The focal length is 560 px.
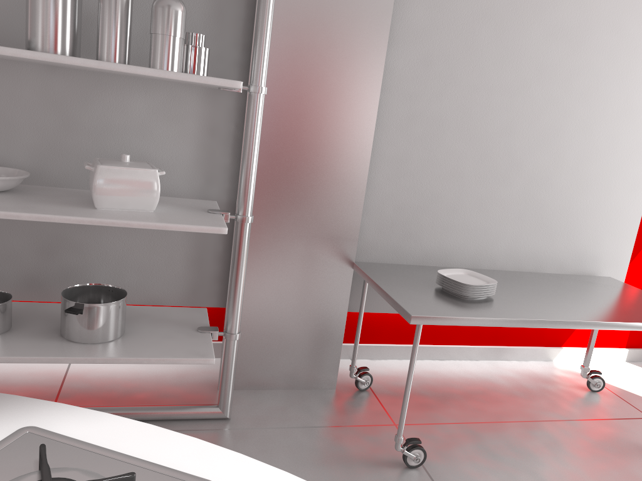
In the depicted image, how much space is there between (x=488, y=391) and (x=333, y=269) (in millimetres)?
1172

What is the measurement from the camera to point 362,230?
9.03 ft

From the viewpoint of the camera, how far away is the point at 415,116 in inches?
105

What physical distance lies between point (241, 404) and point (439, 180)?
1456mm

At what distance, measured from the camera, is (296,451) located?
7.52 feet

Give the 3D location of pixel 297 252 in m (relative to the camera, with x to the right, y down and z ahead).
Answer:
(-0.11, 0.05, 2.62)

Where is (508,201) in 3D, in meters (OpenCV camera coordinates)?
(0.99, -0.21, 2.92)

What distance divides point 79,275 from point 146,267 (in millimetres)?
287

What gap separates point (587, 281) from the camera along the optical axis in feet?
9.73

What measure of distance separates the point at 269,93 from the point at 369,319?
1.46 meters

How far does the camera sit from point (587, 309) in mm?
2452

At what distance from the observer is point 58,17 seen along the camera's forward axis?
5.94 ft

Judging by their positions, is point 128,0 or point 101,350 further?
point 101,350

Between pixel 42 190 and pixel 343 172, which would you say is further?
pixel 343 172

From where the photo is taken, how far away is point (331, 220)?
8.60 ft

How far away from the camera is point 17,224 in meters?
2.35

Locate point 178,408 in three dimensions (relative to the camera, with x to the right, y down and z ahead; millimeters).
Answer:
(-609, 722, 2384)

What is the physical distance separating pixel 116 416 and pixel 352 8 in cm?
207

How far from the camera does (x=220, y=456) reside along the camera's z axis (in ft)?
2.55

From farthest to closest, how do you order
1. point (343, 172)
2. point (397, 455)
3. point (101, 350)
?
1. point (343, 172)
2. point (397, 455)
3. point (101, 350)

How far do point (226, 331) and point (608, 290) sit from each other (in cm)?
192

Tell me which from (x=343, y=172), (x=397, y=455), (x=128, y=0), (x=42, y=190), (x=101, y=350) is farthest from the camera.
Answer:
(x=343, y=172)
